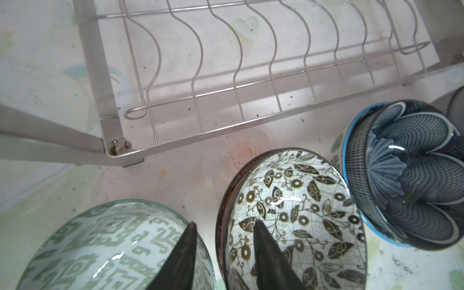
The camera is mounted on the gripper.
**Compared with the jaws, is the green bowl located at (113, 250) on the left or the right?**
Left.

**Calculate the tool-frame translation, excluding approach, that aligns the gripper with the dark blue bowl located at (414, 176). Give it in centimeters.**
Right: 19.9 centimeters, then down: 2.0 centimeters.

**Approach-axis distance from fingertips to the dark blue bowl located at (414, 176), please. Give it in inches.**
2.9 inches.

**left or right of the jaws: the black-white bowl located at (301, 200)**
Right.

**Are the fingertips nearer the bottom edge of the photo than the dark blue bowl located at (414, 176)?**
Yes.

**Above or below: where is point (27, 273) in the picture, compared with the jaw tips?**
Below.

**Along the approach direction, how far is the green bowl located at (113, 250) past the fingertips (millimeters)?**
25 millimeters.

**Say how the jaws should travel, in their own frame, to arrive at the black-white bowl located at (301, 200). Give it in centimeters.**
Right: 7.1 centimeters, then down: 2.8 centimeters, then forward: 4.9 centimeters.

